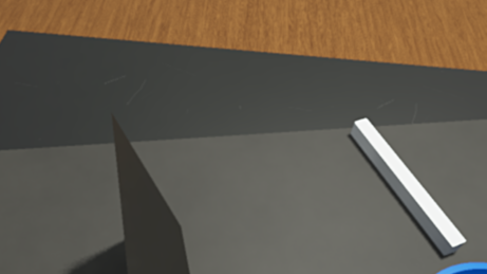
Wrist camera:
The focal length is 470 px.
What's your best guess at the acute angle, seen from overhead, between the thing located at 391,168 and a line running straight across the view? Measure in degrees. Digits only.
65
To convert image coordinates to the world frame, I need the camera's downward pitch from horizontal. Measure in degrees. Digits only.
49
